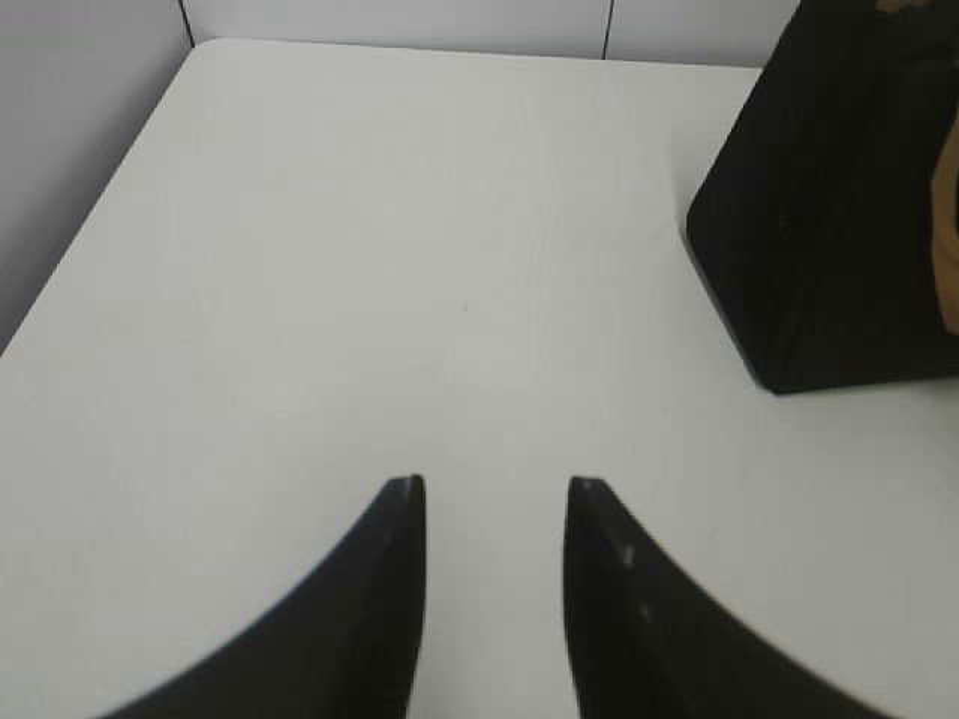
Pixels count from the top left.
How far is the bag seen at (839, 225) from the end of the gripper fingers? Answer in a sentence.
Measured from the fingertips, the bag seen at (839, 225) is 0.32 metres away.
